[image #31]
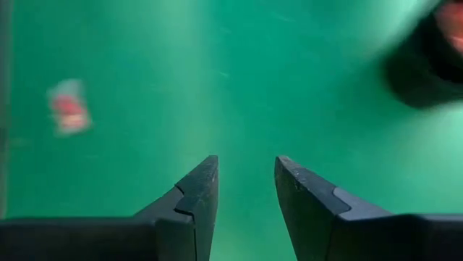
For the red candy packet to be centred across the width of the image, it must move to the right.
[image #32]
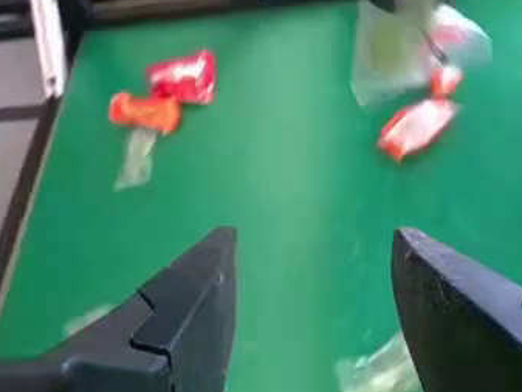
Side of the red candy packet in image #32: right.
